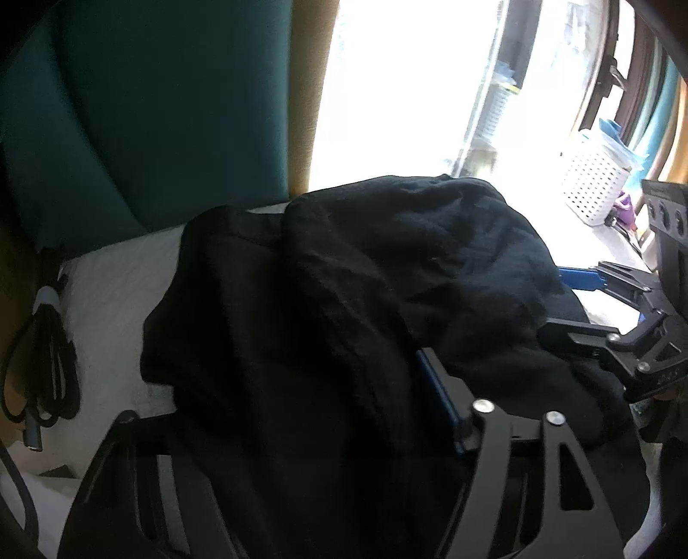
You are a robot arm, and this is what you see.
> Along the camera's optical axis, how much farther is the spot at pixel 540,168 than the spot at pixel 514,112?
1.9 in
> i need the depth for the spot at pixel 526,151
12.8 in
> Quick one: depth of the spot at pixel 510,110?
11.2 in
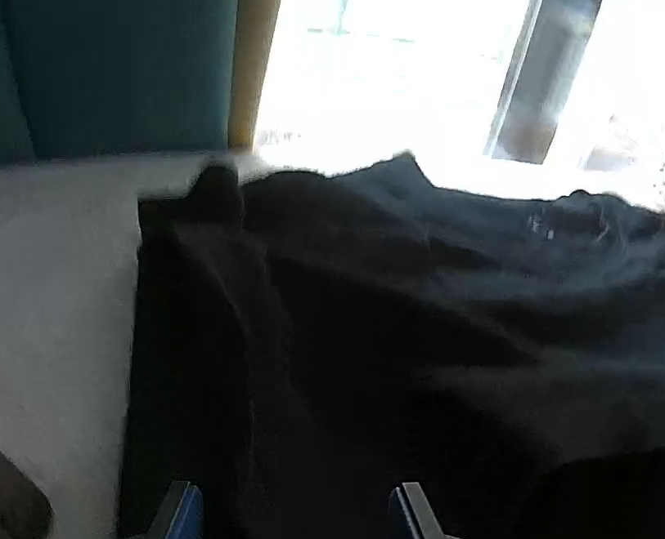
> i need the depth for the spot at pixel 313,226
8.8 in
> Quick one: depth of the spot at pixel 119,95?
9.9 in
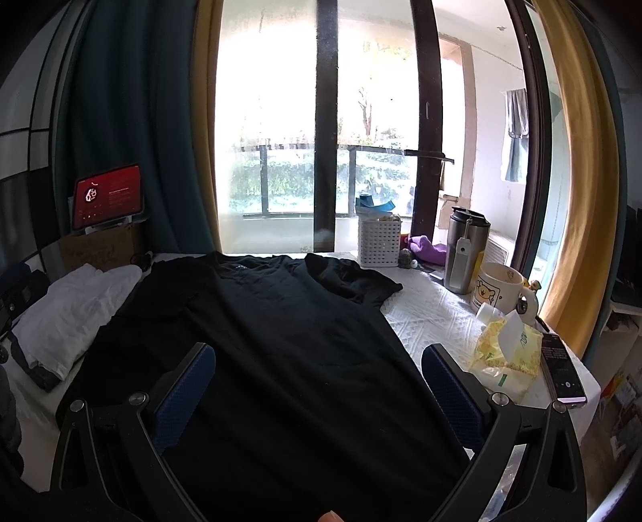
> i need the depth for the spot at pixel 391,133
26.7 in
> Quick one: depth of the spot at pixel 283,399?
9.6 in
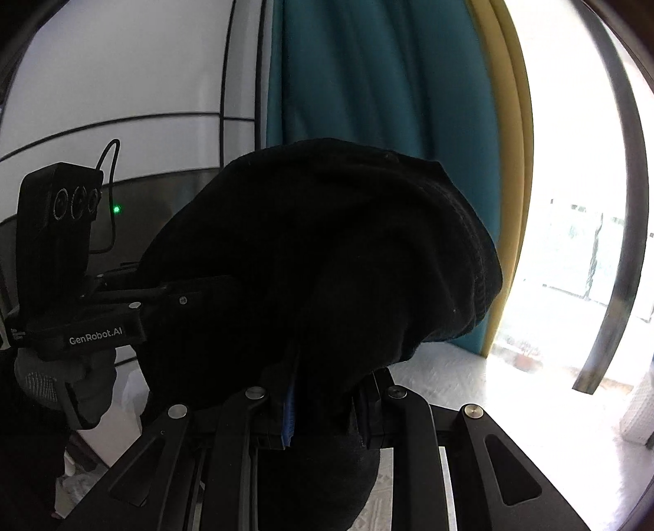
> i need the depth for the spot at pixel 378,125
15.8 in
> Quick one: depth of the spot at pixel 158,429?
2.1 in
